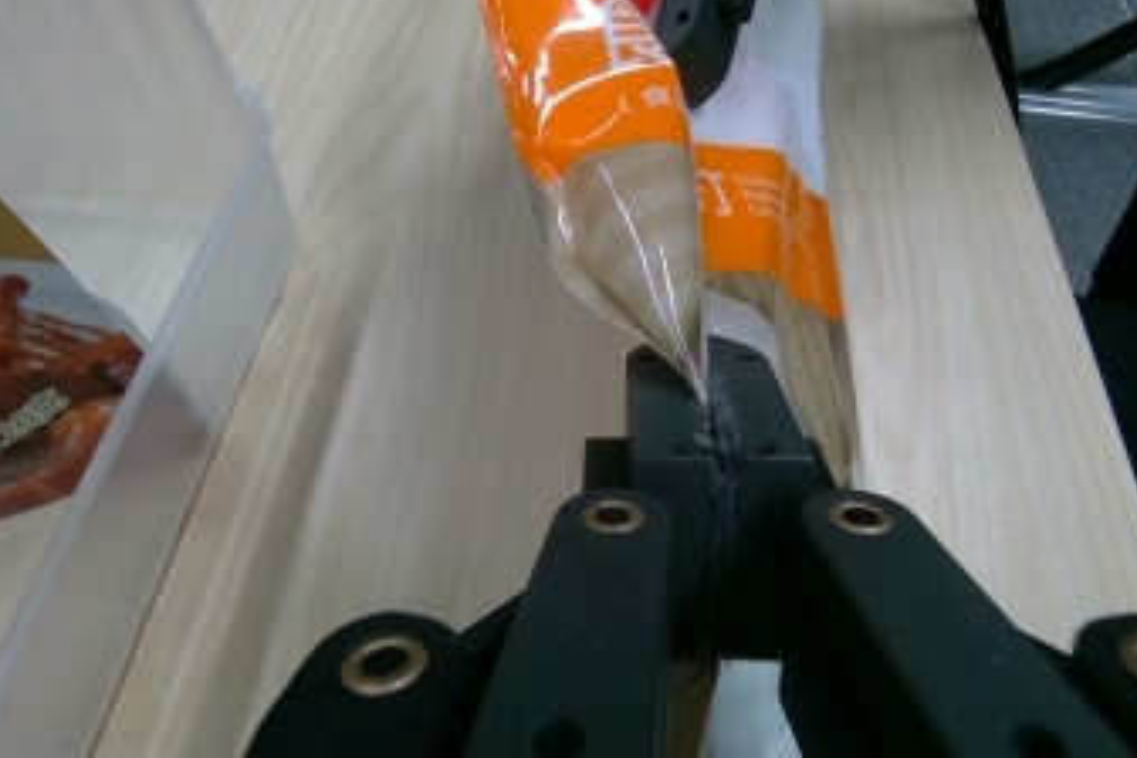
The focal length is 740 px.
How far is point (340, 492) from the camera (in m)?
0.196
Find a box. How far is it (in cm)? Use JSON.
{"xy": [76, 89], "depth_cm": 21.3}
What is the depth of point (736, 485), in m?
0.083
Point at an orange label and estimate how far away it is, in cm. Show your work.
Position in the image: (587, 79)
Opposite edges: (498, 65), (649, 27)
Size in pixels = √((649 - 498)² + (65 - 27)²) = 156 px
Real size ≈ 2.5 cm
Depth = focal length · real size / size in pixels = 740 · 2.5 / 156 = 11.9 cm
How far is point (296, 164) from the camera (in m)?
0.262
